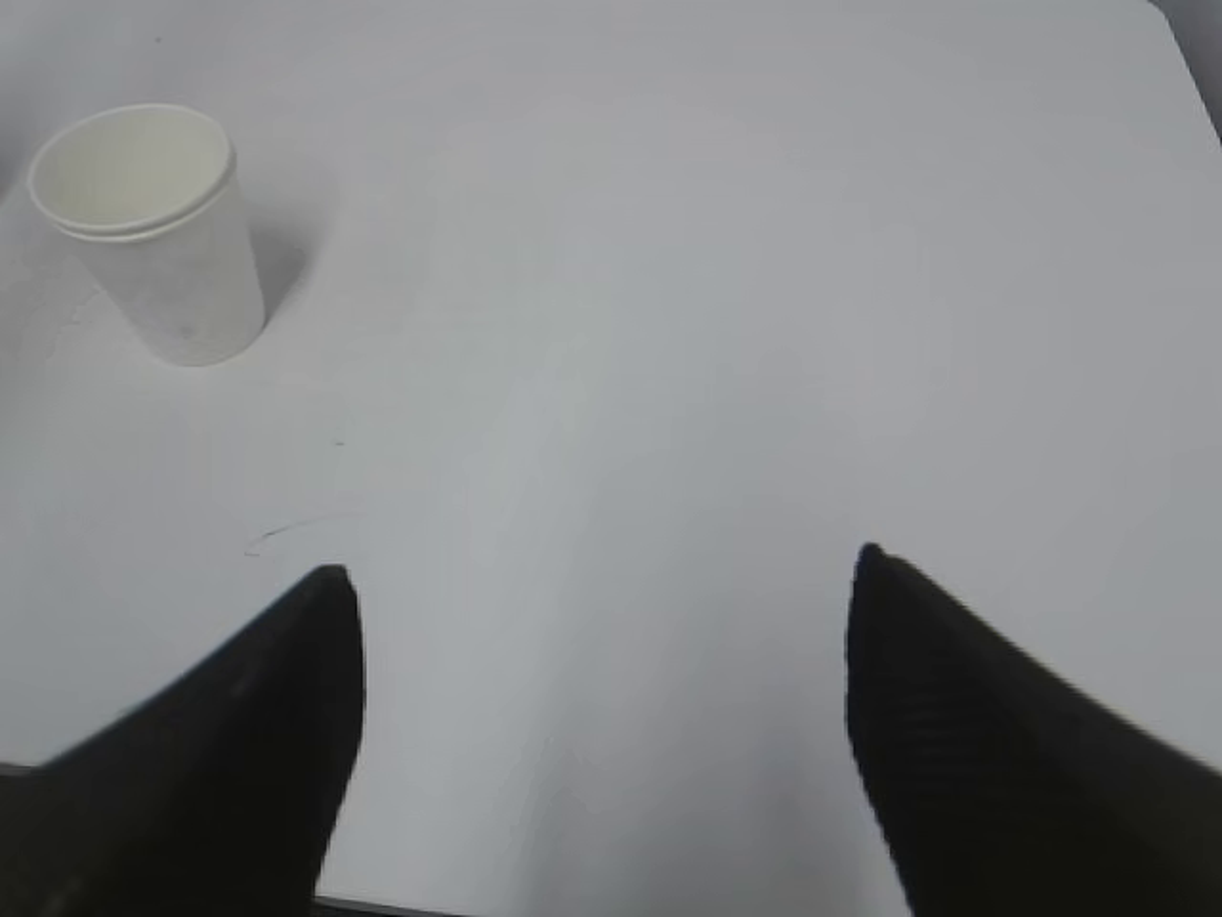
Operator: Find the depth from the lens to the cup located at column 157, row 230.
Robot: Its depth is about 34.9 centimetres.
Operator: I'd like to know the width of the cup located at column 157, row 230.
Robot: Approximately 7.1 centimetres.
